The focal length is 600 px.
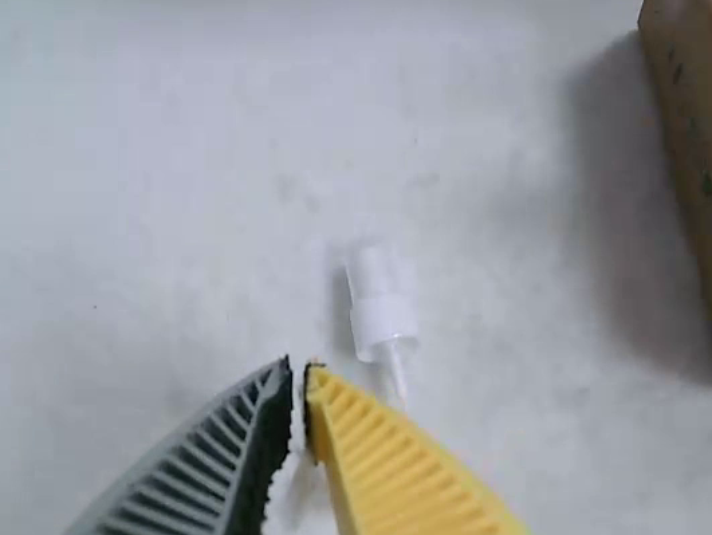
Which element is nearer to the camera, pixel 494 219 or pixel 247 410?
pixel 247 410

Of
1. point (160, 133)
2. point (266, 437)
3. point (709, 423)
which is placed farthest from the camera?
point (160, 133)

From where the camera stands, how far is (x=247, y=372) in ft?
0.723

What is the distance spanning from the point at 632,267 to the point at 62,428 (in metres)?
0.214

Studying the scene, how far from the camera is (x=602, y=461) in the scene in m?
0.192

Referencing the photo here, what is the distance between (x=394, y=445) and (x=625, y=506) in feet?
0.387

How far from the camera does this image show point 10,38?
314mm

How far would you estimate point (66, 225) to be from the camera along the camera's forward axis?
0.259m

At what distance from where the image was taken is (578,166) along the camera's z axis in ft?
0.770

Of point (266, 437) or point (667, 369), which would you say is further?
point (667, 369)

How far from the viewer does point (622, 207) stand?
0.225m

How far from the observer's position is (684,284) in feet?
0.692

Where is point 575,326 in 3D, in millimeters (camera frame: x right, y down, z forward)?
(75, 20, 211)

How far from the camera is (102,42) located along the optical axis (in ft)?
0.991

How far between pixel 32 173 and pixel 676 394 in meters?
0.275

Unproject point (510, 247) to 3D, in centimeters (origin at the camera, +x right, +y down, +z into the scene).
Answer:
(5.7, -0.7, 22.6)

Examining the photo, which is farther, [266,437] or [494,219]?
[494,219]

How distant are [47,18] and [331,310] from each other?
0.231 meters

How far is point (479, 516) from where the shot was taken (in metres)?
0.088

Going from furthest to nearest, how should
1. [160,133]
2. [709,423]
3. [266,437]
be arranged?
[160,133] → [709,423] → [266,437]

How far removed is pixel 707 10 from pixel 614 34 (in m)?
0.070

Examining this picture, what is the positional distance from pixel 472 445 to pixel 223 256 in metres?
0.119

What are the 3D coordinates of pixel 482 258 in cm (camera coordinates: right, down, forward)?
(4.7, -0.3, 22.6)
